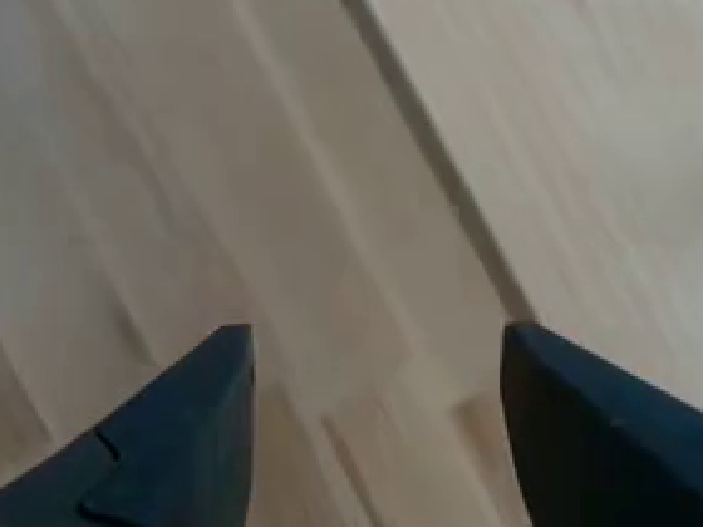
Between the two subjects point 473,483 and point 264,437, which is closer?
point 264,437

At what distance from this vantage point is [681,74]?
0.204 metres

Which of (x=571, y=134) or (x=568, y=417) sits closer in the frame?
(x=568, y=417)

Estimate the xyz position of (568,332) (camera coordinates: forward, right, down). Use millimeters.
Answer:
(186, 49, 15)

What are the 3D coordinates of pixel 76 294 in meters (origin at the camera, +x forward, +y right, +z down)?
(0.295, -0.101, 0.011)

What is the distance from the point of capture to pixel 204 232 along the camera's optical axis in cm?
31.2

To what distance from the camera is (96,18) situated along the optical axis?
0.308m

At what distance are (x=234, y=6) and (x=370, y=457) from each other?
189 mm

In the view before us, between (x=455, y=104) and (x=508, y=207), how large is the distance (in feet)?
0.086

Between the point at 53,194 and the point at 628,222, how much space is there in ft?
0.670

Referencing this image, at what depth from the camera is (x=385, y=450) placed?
32.3cm

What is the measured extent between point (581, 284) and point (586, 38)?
60 millimetres

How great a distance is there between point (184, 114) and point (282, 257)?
0.068 m

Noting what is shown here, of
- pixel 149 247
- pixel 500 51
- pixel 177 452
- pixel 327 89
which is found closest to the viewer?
pixel 177 452

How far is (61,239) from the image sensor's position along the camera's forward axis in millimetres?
296

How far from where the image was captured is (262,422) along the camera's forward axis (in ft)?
1.019

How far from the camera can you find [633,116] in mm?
198

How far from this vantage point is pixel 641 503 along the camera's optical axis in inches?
2.86

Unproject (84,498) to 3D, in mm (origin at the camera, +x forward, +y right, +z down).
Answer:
(62, -20, 18)

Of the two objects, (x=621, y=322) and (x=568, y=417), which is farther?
(x=621, y=322)

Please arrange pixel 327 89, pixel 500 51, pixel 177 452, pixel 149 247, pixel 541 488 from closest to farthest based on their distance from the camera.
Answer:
1. pixel 177 452
2. pixel 541 488
3. pixel 500 51
4. pixel 149 247
5. pixel 327 89

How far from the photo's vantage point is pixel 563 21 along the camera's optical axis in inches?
7.70

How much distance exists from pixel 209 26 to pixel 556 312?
0.658 feet
